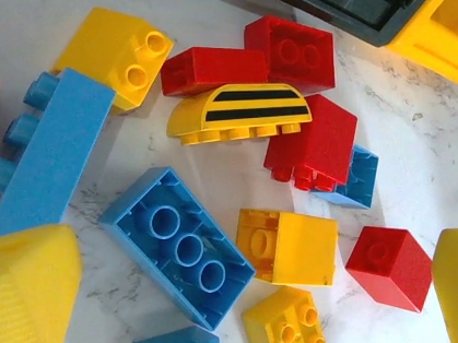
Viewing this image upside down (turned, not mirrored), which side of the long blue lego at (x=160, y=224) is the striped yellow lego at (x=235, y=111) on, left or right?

left

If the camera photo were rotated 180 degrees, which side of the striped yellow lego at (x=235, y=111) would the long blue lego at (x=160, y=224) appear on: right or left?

right

